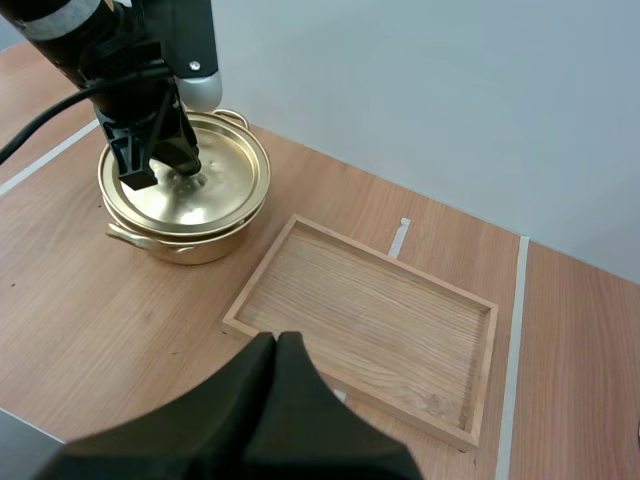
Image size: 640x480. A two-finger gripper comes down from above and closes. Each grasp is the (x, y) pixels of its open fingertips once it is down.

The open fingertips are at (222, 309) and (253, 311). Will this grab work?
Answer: Yes

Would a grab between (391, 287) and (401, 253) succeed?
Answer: Yes

